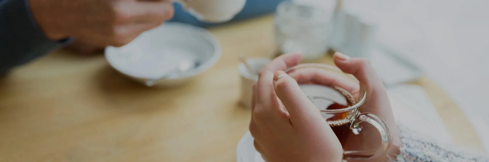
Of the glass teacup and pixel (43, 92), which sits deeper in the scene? Pixel (43, 92).
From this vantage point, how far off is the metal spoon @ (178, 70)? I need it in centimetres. Roughly 62.6 centimetres.
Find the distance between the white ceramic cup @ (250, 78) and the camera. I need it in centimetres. Roughly 55.7 centimetres.
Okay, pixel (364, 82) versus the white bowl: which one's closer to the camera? Pixel (364, 82).
